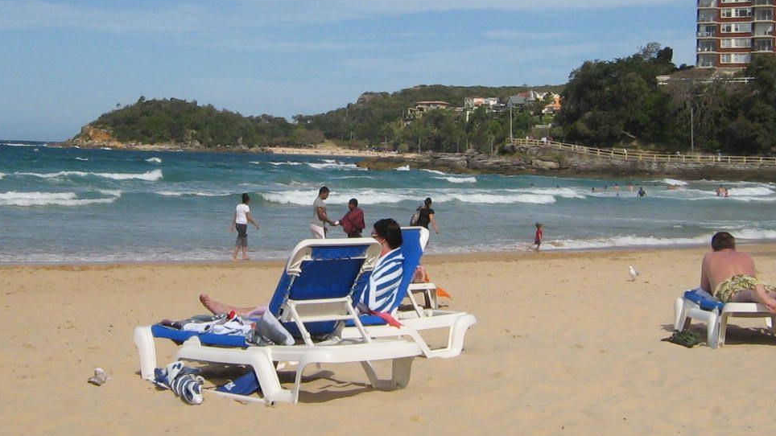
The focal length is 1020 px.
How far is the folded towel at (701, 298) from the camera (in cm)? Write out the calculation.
Endpoints: (686, 291), (719, 310)
Actual size ≈ 32.4 cm
Apparent size = √((719 − 686)² + (310 − 291)²) = 38 px
Depth = focal length × actual size ÷ apparent size = 1020 × 32.4 ÷ 38 = 869.7 cm
